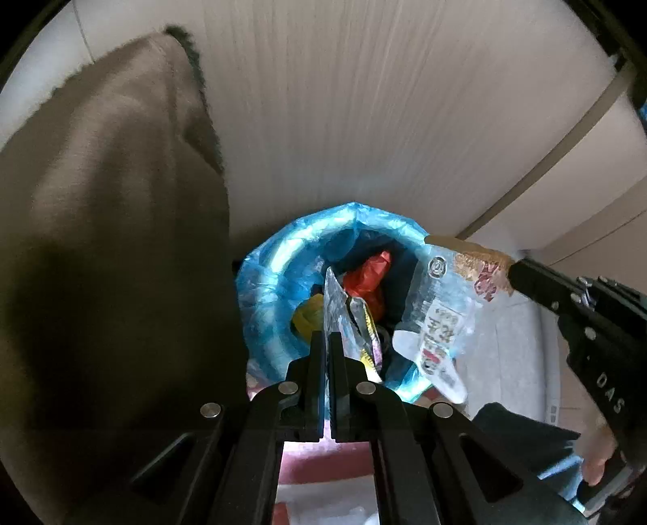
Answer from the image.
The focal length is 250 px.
farther object (the point at (454, 135) | the point at (173, 395)): The point at (454, 135).
farther item, the point at (217, 152) vs the light wooden panel seen at (364, 101): The point at (217, 152).
Euclidean distance the blue liner seen at (275, 275) to the light wooden panel seen at (364, 101): 0.182 m.
closer to viewer the point at (158, 384) vs the point at (377, 179): The point at (158, 384).
depth to the point at (245, 240): 0.348 m.
